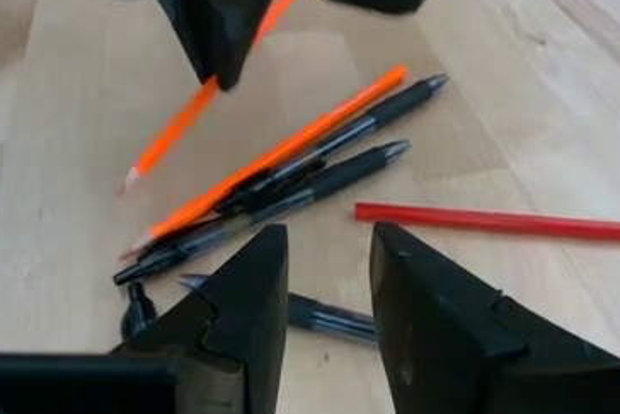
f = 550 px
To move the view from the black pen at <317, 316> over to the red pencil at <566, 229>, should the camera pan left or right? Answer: right
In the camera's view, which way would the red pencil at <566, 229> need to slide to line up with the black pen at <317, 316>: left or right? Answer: left
